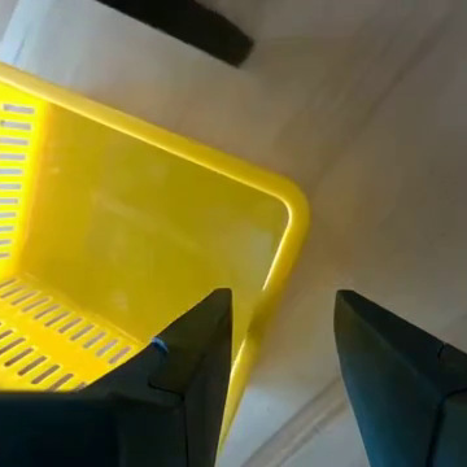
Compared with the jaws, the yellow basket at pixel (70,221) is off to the left.
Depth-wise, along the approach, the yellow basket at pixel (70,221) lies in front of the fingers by 8.4 cm.
